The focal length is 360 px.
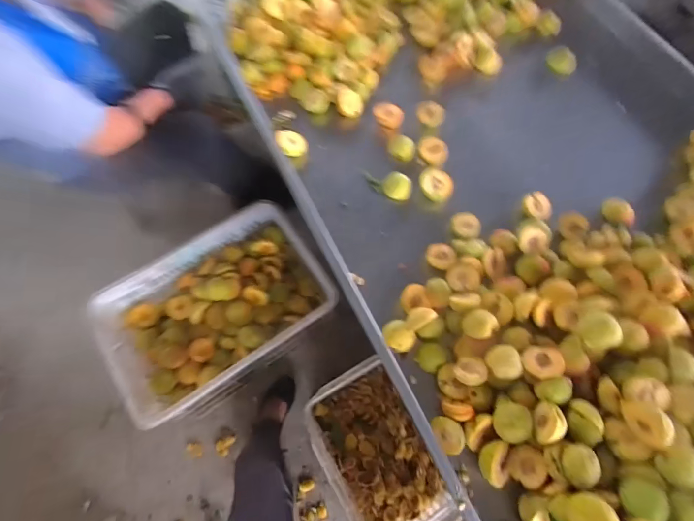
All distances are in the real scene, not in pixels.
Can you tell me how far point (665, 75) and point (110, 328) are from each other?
150.9cm

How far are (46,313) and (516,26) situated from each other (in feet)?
5.32

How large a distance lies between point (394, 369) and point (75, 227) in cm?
96.3

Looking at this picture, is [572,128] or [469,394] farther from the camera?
[572,128]

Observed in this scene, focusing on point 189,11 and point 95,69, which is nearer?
point 95,69

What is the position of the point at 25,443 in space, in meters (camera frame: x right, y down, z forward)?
(-0.897, 0.510, 0.997)

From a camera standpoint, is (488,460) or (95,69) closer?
(488,460)

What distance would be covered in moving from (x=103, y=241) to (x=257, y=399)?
0.65 meters

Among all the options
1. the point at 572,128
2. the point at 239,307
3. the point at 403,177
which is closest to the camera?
the point at 403,177

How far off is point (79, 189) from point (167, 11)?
61.4cm

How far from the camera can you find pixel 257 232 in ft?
3.31

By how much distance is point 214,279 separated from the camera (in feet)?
3.17

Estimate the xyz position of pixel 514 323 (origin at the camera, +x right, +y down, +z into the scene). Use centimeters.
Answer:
(32.2, 12.1, 68.6)

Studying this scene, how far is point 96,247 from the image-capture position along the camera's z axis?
1045 mm

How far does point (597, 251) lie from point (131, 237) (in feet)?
4.00

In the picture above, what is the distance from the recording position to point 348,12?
41.20 inches

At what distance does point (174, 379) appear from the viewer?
3.094 feet

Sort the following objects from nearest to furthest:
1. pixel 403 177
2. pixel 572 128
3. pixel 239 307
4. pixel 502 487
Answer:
pixel 502 487, pixel 403 177, pixel 239 307, pixel 572 128

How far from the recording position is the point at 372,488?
81.4 centimetres

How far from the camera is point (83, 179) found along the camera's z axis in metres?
0.94

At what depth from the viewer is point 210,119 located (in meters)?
1.13

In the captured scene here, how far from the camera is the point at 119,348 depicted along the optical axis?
0.93m

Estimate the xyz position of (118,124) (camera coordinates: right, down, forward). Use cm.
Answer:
(-51.9, -30.9, 81.2)
